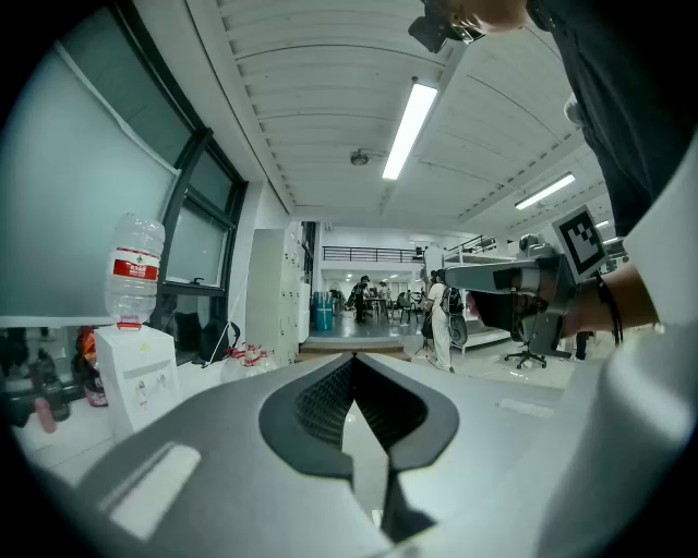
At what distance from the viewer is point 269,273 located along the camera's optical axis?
5.605 feet

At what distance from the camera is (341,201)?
2.894 metres

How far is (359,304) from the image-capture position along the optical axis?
3.860m

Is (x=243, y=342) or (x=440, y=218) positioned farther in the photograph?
(x=440, y=218)

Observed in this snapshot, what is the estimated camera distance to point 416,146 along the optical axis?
160.8 cm

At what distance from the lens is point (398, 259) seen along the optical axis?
13.589ft

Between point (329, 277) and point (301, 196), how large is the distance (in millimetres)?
2071

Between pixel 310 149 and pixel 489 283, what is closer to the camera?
pixel 489 283

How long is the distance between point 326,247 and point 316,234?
1.433 feet

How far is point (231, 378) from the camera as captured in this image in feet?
3.476

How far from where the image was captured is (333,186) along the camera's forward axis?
2.479 m

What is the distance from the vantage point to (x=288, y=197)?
2.638 metres

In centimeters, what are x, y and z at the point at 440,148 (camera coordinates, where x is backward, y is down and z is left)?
(-157.8, -159.0, -108.1)

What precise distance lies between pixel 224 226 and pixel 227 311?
38.37 inches

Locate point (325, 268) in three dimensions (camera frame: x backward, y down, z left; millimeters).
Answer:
(-4047, -231, 652)

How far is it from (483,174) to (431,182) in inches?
32.72

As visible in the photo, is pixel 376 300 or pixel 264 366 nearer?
pixel 264 366
